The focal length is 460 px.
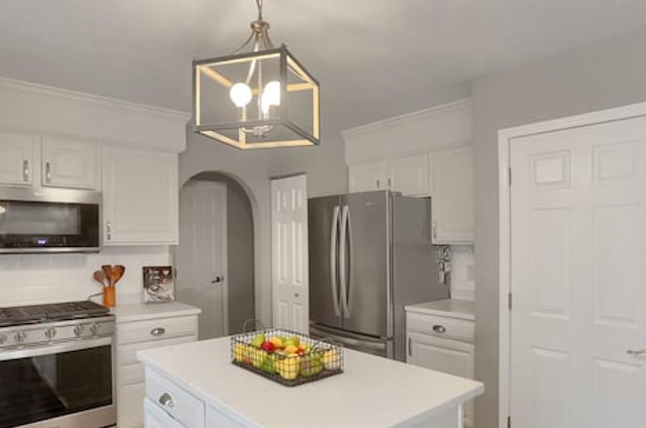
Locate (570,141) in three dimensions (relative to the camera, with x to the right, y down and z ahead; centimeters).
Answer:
(132, -38, 247)

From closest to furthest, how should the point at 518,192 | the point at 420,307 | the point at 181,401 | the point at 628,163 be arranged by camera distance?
the point at 181,401, the point at 628,163, the point at 518,192, the point at 420,307

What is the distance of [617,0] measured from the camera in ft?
6.44

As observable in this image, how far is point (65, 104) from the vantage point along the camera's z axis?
3177 mm

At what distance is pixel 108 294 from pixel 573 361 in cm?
311

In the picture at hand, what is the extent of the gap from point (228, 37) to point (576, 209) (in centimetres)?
198

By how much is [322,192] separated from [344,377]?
2.94 m

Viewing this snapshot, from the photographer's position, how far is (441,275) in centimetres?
370

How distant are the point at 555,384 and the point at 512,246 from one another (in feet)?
2.58

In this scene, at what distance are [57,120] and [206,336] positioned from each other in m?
2.76

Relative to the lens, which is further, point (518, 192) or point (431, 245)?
point (431, 245)

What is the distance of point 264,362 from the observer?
1.71 m

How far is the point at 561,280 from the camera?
2.49 m

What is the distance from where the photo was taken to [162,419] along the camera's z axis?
187 cm

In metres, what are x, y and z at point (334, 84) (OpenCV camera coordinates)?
(0.08, -0.83, 3.03)

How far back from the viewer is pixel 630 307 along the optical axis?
225 centimetres

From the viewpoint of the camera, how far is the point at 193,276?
502cm

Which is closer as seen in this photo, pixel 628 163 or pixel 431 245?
pixel 628 163

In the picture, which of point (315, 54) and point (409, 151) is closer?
point (315, 54)

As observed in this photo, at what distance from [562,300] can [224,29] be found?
2.22 m

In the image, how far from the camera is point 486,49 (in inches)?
96.5

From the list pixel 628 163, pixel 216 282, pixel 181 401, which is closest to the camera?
pixel 181 401

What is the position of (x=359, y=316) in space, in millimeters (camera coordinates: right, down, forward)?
(272, 766, 3422)
